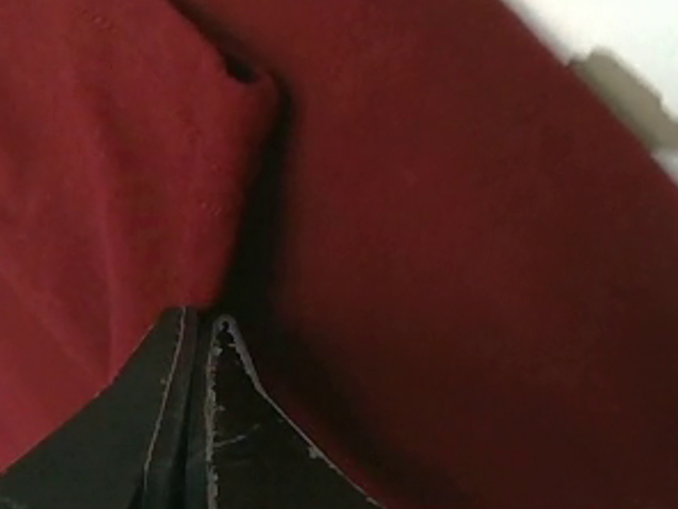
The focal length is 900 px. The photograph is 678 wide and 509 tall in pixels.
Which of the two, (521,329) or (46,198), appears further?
(46,198)

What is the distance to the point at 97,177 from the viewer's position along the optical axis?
0.177 m

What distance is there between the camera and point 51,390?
0.708 ft

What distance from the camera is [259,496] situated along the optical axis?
77 millimetres

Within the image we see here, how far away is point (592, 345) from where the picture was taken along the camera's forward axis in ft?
0.436

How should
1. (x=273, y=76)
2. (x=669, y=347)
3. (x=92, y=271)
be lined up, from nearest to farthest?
(x=669, y=347) < (x=273, y=76) < (x=92, y=271)

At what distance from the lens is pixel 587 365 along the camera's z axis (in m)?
0.134

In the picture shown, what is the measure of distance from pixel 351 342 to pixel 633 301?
0.157 ft

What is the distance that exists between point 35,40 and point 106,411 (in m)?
0.117

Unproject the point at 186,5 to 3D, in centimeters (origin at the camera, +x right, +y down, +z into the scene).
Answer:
(-2.8, -4.6, 16.0)

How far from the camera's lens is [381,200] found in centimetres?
14.7

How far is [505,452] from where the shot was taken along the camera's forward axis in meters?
0.144

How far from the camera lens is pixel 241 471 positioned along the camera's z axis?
8.3 cm

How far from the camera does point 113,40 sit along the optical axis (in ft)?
0.558

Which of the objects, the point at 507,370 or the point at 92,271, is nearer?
the point at 507,370

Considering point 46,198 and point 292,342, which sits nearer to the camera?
point 292,342

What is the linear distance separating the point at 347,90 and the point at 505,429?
0.193 ft

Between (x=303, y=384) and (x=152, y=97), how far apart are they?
0.061m

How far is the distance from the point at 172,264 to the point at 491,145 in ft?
0.220

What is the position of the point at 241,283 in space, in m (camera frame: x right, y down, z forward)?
(-0.018, 0.005, 0.165)

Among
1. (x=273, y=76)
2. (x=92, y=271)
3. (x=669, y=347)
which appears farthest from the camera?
(x=92, y=271)

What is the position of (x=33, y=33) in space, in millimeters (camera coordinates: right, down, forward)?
(-67, -48, 187)

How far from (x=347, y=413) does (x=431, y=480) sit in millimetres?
18
